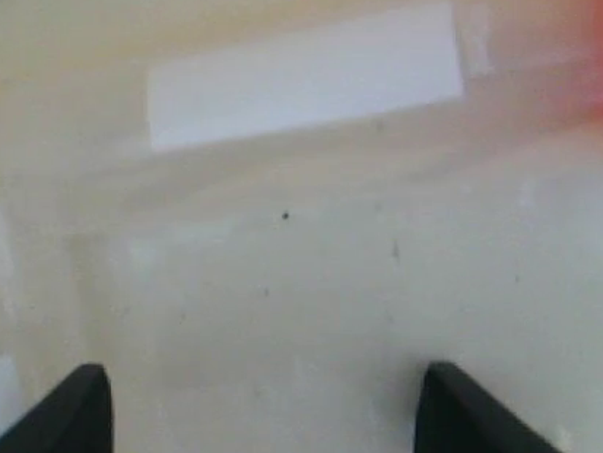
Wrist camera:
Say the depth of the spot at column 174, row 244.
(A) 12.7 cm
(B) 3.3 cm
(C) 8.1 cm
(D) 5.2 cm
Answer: (A) 12.7 cm
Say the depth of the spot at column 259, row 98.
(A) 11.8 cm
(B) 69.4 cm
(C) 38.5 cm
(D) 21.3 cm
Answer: (A) 11.8 cm
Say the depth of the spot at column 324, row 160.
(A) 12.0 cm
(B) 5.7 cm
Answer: (A) 12.0 cm
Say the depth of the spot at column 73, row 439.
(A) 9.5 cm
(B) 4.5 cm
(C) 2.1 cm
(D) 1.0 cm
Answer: (A) 9.5 cm
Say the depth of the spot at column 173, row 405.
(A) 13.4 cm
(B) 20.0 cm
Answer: (A) 13.4 cm
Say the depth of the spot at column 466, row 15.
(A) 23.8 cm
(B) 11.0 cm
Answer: (B) 11.0 cm
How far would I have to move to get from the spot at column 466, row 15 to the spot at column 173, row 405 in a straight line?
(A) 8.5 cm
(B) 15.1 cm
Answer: (A) 8.5 cm
